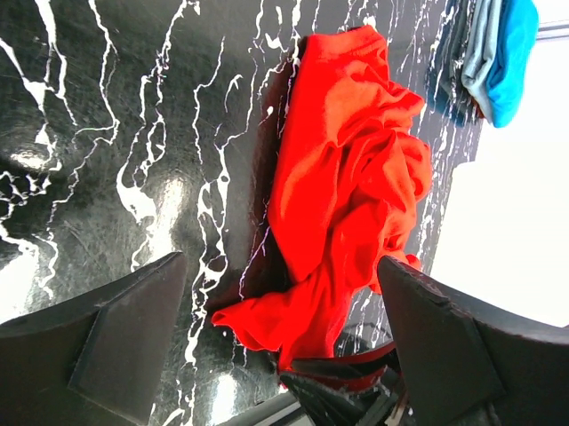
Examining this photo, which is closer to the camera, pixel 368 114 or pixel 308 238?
pixel 308 238

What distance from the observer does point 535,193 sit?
0.780 metres

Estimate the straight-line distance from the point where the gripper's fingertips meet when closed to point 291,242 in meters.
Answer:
0.129

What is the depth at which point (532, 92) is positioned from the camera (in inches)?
31.39

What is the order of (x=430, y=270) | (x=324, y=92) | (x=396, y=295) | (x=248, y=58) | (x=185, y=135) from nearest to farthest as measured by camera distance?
1. (x=396, y=295)
2. (x=185, y=135)
3. (x=248, y=58)
4. (x=324, y=92)
5. (x=430, y=270)

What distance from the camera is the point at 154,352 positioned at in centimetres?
11.4

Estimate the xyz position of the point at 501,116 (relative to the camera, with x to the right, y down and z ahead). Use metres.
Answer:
(0.432, -0.199, 0.685)

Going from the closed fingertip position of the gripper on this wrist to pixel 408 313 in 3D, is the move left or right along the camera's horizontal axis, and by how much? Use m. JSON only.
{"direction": "right", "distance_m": 0.042}

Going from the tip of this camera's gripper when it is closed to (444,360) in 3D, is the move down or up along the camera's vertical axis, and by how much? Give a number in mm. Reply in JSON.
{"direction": "down", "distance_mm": 18}

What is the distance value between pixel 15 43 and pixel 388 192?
259 millimetres

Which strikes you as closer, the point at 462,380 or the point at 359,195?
the point at 462,380

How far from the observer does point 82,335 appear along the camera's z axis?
0.243ft

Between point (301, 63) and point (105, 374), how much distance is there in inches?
9.95

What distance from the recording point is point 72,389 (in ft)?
0.233

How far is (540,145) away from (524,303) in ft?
1.195

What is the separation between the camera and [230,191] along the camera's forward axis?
247mm

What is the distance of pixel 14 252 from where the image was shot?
0.508 feet

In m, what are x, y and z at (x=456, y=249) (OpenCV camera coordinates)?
(0.391, 0.077, 0.790)

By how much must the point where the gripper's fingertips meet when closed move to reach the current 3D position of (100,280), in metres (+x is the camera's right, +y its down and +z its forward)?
(-0.099, 0.016, 0.038)

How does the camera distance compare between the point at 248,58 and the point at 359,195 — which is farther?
the point at 359,195

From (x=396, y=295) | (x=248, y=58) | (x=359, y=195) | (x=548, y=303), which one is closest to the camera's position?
(x=396, y=295)

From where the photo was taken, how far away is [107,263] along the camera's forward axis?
0.188m

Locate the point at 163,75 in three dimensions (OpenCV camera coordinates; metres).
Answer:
(-0.069, -0.079, 0.193)

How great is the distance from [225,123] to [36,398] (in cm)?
19.4

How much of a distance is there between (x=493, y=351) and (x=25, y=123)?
18.7 centimetres

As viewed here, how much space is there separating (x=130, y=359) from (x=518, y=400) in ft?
0.304

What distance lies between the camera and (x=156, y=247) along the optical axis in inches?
8.24
